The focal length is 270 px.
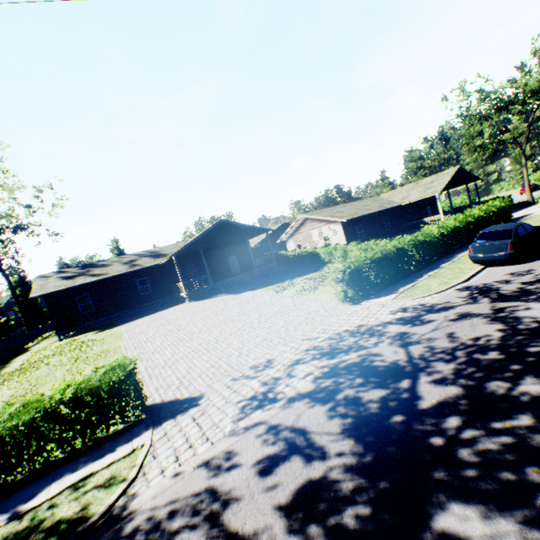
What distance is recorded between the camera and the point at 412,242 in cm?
1627

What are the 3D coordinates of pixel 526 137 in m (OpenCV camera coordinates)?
(28.92, -14.96, 30.39)

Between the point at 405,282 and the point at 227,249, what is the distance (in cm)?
2147

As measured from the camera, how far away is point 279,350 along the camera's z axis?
408 inches

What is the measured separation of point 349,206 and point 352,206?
1.07ft

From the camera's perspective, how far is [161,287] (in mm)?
27609

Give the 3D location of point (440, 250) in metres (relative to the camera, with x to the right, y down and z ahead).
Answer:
(10.90, -1.27, 17.31)

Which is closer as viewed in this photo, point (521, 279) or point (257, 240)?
point (521, 279)

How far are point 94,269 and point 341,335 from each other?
26097 mm

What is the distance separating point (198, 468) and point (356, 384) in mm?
3976

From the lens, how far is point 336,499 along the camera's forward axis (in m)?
4.00

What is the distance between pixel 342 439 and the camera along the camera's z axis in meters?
5.09

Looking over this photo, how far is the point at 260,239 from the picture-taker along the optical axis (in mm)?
41406

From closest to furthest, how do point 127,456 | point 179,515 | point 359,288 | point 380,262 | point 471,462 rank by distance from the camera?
point 471,462
point 179,515
point 127,456
point 359,288
point 380,262

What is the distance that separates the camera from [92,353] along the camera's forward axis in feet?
51.7

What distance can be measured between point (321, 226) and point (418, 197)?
1156 centimetres

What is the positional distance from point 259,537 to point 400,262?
1431 cm

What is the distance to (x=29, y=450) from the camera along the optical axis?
678cm

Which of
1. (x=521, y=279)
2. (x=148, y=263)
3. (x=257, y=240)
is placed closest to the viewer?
(x=521, y=279)

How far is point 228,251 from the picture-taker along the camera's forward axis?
31781 millimetres

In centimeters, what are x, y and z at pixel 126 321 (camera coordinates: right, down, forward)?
(-1222, 436, 2308)

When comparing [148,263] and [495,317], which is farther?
[148,263]

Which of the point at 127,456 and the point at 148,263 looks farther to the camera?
the point at 148,263
